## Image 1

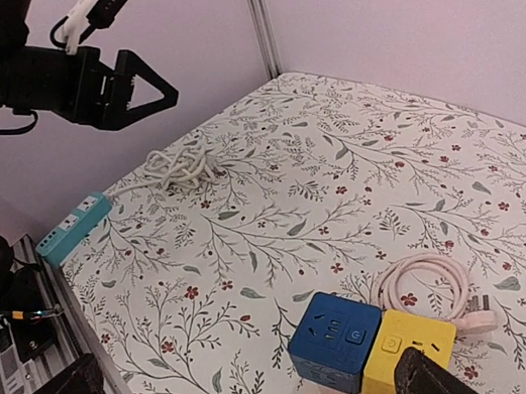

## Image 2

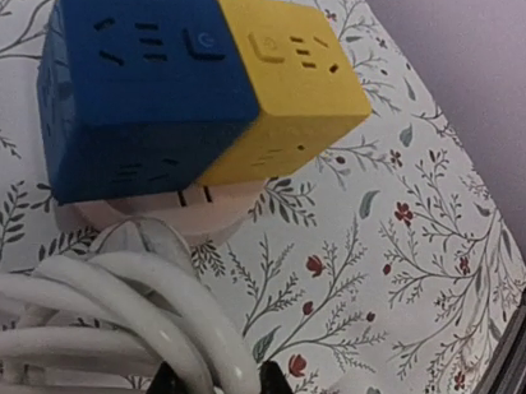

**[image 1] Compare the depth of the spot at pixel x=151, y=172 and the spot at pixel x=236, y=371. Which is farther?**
the spot at pixel x=151, y=172

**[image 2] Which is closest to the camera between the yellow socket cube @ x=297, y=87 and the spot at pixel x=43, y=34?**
the yellow socket cube @ x=297, y=87

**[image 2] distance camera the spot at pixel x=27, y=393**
129mm

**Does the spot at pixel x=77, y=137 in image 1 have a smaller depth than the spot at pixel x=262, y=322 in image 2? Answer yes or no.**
no

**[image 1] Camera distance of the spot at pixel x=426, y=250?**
375mm

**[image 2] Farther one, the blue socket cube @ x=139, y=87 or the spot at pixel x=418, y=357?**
the spot at pixel x=418, y=357

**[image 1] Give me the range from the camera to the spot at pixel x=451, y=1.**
466mm

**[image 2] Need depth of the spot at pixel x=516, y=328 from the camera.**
345mm

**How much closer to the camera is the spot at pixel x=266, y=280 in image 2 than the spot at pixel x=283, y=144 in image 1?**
391mm

